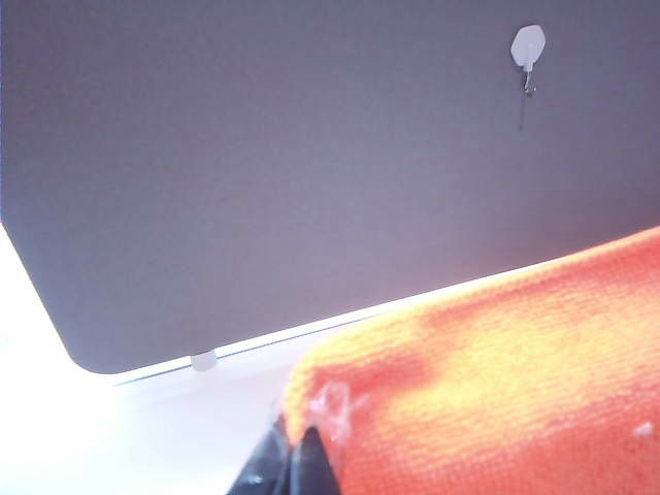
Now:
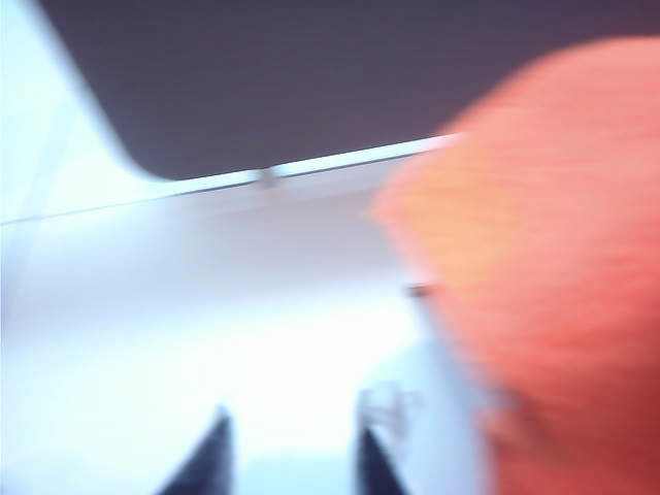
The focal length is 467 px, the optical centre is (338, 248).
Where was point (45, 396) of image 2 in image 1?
out of view
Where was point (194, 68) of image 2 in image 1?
[137, 286]
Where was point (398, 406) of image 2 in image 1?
out of view
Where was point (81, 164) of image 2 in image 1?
[21, 364]
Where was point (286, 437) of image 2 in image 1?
out of view
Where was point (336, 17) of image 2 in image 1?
[253, 241]
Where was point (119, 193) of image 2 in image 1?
[57, 391]
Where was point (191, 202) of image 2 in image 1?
[128, 394]
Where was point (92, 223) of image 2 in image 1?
[31, 424]
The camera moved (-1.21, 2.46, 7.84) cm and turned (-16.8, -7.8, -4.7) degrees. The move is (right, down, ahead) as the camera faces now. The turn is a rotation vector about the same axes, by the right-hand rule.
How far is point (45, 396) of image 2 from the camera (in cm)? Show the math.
In image 1: out of view, so can't triangulate
Depth by eye ≈ 28.3 cm
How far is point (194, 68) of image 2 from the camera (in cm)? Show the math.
In image 1: (137, 286)
Lens distortion: small
Without the rotation = (137, 286) rotated by (16.8, 7.8, 4.7) degrees = (208, 135)
Shift in y = 135 - 68 = 67 px
Pixels from centre = 135 - 248 = -113 px
Depth = (focal length × move down - pixels from centre × move ahead) / shift = (467 × 2.46 - (-113) × 7.84) / 67 = (1148.82 - (-885.92)) / 67 = 2034.74 / 67 = 30.4 cm
